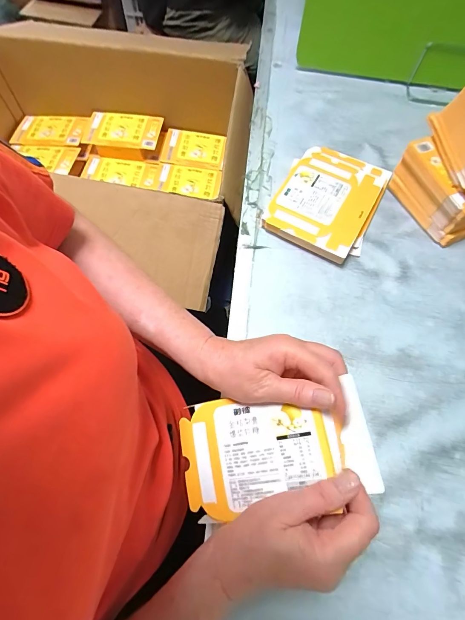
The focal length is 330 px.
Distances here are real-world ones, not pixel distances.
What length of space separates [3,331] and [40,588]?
4.73 inches

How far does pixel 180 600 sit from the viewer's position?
24.3 cm

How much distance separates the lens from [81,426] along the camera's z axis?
0.188m

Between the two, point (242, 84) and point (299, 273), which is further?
point (242, 84)

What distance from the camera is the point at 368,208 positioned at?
1.660ft

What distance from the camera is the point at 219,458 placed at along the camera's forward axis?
31.0 cm

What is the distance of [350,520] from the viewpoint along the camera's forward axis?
24.8 cm

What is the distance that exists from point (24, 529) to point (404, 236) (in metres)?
0.564

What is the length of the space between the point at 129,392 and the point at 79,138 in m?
0.755

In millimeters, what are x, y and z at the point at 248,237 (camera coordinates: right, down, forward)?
(24, -112, 514)

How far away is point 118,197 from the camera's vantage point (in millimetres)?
514

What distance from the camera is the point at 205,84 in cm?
71.5

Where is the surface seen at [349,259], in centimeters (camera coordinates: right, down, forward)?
(17.7, -7.7, 50.3)

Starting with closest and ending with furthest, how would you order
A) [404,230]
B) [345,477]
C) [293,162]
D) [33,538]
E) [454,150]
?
[33,538], [345,477], [454,150], [404,230], [293,162]

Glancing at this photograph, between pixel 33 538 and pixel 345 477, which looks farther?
pixel 345 477

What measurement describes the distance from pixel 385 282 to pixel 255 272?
192 mm

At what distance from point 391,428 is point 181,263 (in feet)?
1.216

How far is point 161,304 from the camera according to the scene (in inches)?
13.03

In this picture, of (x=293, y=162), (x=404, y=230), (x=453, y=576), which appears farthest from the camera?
(x=293, y=162)

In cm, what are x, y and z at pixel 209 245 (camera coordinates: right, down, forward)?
(-3.6, -10.1, 52.1)

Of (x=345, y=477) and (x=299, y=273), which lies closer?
(x=345, y=477)

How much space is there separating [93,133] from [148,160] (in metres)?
0.137

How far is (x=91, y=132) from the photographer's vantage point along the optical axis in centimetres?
77.8
